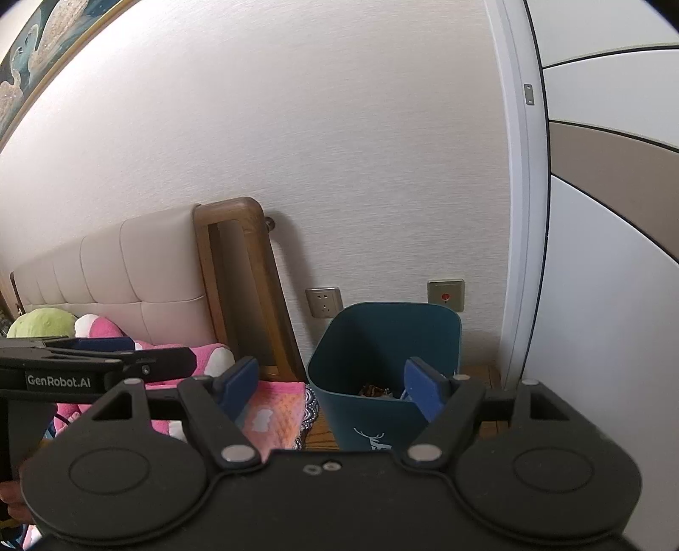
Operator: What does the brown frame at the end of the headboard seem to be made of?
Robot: Wood
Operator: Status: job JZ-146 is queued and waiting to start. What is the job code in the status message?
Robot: JZ-146
Operator: depth of the point located at (271, 416)
Measure in centimeters.
Robot: 71.9
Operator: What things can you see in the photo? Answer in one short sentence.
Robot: There is a bed with a padded headboard, a pink plush item, a bin, wall outlets, a white door or cabinet, and part of a framed picture.
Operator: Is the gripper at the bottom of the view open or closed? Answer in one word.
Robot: Open
Operator: Depth estimate for the surface at (581, 335), please. Measure in centimeters.
Robot: 34.7
Operator: Depth reading at the bin located at (382, 360)? Measure in centimeters.
Robot: 62.6
